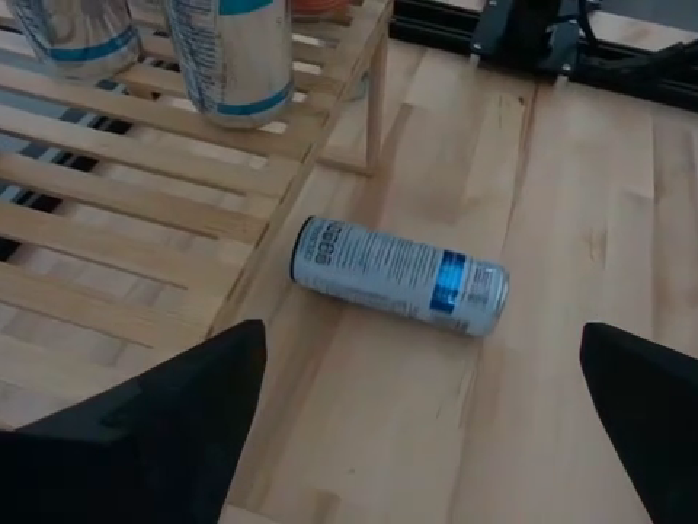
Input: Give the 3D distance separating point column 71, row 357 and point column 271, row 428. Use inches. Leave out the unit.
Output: 6.9
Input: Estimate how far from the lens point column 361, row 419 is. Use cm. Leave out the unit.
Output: 33.0
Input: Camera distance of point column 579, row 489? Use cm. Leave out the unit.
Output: 30.0
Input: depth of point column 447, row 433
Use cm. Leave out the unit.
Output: 32.3
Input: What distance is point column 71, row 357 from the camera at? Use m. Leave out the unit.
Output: 0.177
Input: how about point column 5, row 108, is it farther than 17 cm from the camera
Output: yes
